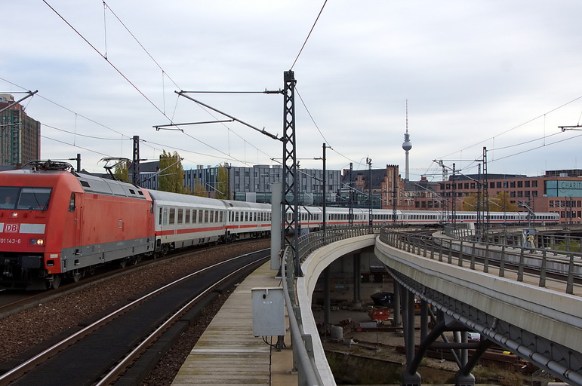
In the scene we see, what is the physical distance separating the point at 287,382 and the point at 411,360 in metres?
23.9

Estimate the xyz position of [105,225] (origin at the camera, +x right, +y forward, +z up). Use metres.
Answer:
(-6.79, 21.49, -1.21)

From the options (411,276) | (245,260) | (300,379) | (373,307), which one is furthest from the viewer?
(373,307)

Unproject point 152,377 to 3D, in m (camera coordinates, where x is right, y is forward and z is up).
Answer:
(-2.10, 8.96, -2.80)

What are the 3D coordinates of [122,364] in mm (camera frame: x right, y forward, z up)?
(-2667, 9327, -2724)

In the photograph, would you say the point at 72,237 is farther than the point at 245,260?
No

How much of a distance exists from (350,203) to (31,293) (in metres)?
37.5

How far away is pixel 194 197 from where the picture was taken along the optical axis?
39703 mm

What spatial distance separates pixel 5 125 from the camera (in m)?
20.7

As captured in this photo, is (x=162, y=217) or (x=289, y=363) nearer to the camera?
(x=289, y=363)

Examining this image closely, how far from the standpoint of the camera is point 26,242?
1690 cm

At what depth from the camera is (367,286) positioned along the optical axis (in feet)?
220

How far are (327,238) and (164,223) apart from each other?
361 inches

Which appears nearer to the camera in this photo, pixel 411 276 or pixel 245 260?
pixel 411 276

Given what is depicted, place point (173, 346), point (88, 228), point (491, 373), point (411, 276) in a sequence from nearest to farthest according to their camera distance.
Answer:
point (173, 346) → point (88, 228) → point (411, 276) → point (491, 373)

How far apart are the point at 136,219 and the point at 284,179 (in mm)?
10356

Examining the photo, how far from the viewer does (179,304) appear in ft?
52.2

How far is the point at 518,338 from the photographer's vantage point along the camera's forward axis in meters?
13.7

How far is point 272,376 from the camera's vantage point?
8.44 metres

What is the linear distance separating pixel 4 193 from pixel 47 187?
1.37 metres

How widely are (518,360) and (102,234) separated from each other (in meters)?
32.5

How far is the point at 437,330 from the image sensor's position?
24319 millimetres

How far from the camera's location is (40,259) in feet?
55.1
